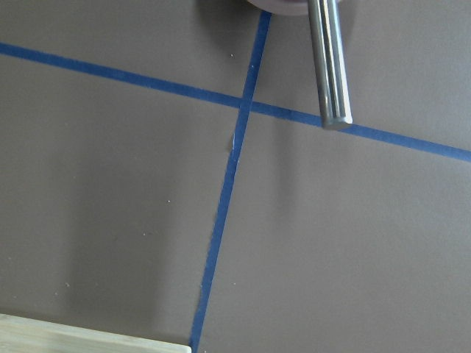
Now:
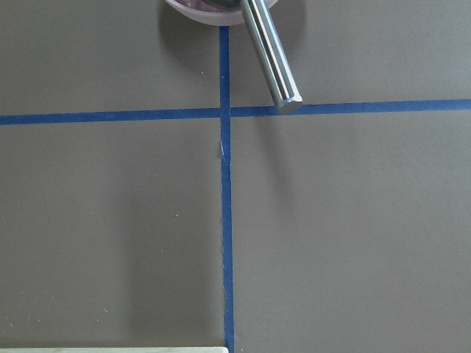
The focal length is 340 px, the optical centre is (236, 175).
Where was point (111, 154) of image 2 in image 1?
[110, 118]
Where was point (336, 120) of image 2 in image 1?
[356, 142]
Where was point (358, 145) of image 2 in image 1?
[370, 173]
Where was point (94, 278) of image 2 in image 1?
[61, 247]
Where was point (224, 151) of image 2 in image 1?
[235, 145]
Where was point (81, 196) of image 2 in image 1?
[65, 156]
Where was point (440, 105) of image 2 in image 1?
[456, 153]
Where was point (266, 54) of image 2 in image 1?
[326, 64]
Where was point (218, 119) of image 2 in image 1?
[237, 110]
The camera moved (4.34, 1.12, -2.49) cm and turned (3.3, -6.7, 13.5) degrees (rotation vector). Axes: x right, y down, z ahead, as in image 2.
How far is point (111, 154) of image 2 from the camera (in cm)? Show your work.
In image 1: (110, 118)
Lens distortion: small
Without the rotation = (110, 118) rotated by (-3.3, 6.7, -13.5) degrees = (147, 165)
Parallax in x = 147 - 111 = 36 px
Pixels from centre = 147 - 236 = -89 px
Depth = (focal length · move right - pixels from centre · move ahead) / parallax = (340 · 4.34 - (-89) · (-2.49)) / 36 = (1475.6 - 221.61) / 36 = 1253.99 / 36 = 34.8 cm
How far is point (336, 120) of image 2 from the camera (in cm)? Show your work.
In image 1: (356, 142)
Lens distortion: small
Without the rotation = (356, 142) rotated by (-3.3, 6.7, -13.5) degrees = (392, 127)
Parallax in x = 392 - 336 = 56 px
Pixels from centre = 392 - 236 = 156 px
Depth = (focal length · move right - pixels from centre · move ahead) / parallax = (340 · 4.34 - 156 · (-2.49)) / 56 = (1475.6 - (-388.44)) / 56 = 1864.04 / 56 = 33.3 cm
